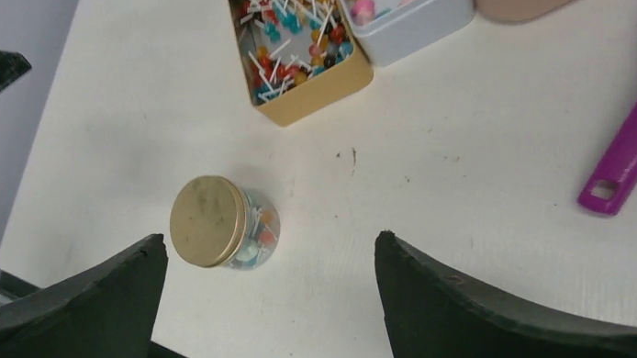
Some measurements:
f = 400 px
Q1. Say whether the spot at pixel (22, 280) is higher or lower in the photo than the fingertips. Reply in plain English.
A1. The spot at pixel (22, 280) is lower in the photo.

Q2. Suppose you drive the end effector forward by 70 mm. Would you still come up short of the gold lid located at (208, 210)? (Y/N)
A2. Y.

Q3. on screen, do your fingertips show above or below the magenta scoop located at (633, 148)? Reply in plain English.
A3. The fingertips appear below the magenta scoop located at (633, 148) in the image.

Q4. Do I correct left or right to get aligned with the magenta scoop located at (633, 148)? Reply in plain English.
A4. To line up with the magenta scoop located at (633, 148), the gripper must shift right.

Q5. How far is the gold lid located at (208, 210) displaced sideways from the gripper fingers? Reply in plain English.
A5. The off-center distance of the gold lid located at (208, 210) from the gripper centerline is 56 mm to the left.

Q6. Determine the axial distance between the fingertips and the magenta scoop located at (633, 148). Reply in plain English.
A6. Projected onto the approach axis, the distance from the fingertips to the magenta scoop located at (633, 148) comes to 96 mm.

